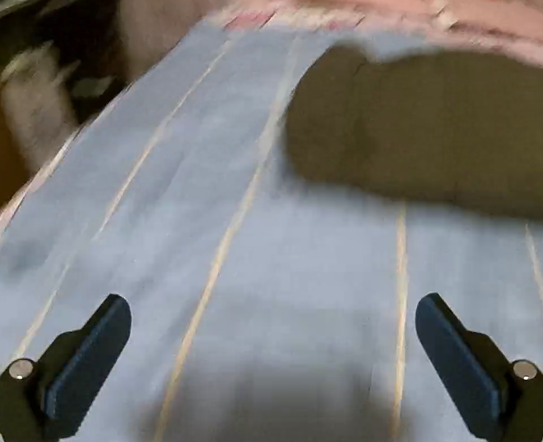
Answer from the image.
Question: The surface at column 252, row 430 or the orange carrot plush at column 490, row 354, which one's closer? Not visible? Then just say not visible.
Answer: not visible

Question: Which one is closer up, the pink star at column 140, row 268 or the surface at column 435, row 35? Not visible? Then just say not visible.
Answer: not visible

